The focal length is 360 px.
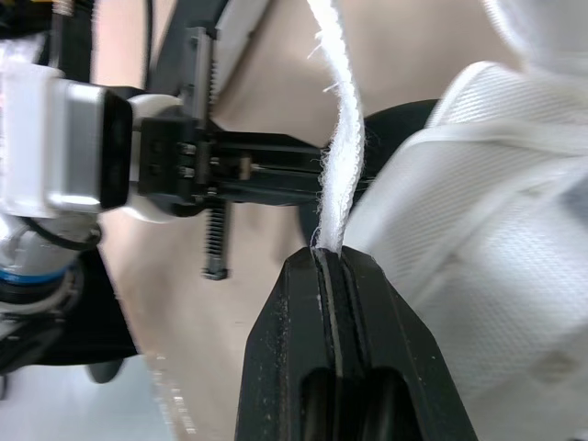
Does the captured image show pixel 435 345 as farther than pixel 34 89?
No

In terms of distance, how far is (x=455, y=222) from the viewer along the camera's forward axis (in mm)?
99

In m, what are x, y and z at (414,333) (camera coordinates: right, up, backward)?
(0.021, -0.020, -0.064)

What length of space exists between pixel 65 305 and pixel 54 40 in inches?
9.82

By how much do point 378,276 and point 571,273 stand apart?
0.040m

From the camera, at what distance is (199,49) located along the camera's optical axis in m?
0.156

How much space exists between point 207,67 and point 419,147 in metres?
0.098

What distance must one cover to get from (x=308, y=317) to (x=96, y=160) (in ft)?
0.296

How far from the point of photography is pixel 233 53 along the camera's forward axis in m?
0.250

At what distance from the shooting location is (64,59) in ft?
0.400

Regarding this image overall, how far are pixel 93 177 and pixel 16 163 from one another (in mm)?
20

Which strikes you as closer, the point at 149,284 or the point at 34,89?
the point at 34,89

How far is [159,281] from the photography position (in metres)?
0.304

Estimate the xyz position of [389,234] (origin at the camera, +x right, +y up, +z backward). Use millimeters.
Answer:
(29, -3, -109)

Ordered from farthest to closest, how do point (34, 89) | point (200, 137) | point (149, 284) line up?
1. point (149, 284)
2. point (200, 137)
3. point (34, 89)

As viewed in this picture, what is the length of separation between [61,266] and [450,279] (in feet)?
0.862

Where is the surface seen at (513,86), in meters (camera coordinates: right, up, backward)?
(0.070, 0.044, -0.114)

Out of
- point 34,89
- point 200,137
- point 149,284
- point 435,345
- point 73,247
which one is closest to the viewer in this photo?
point 435,345

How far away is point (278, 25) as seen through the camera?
23.1cm

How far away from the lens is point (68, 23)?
0.123 m

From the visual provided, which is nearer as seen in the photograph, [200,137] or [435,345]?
[435,345]

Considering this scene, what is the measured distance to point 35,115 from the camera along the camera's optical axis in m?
0.103

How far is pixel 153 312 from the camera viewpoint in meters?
0.305
